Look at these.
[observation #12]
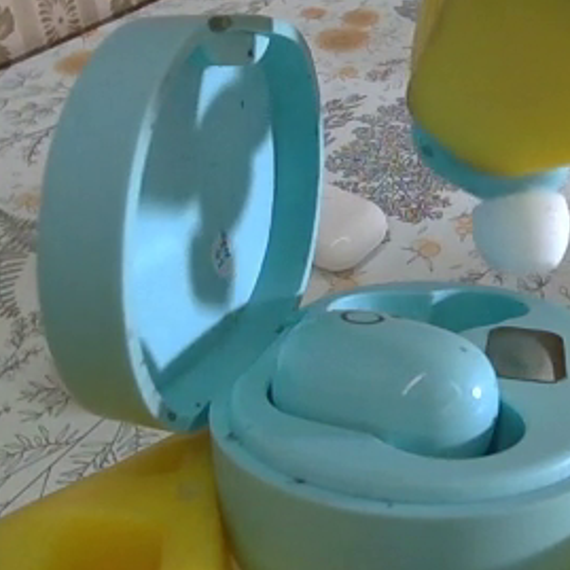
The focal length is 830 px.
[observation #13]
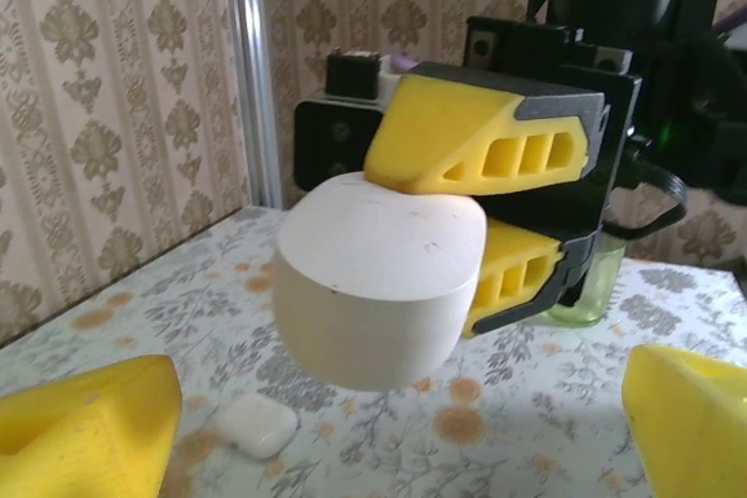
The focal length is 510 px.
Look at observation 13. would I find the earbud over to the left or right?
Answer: left
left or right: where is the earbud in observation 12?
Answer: right
